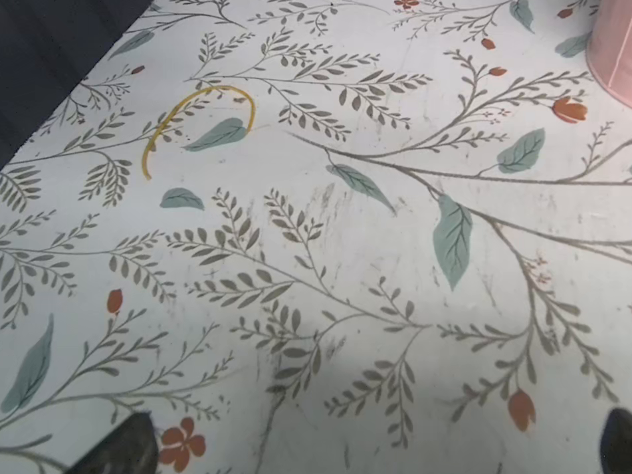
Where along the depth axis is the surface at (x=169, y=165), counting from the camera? Approx. 230 millimetres
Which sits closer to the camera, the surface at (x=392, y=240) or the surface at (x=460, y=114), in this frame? The surface at (x=392, y=240)
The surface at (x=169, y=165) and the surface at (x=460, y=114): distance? Approx. 145 millimetres
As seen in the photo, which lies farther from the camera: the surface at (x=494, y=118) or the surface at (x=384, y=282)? The surface at (x=494, y=118)
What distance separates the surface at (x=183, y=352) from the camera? Approx. 176 millimetres
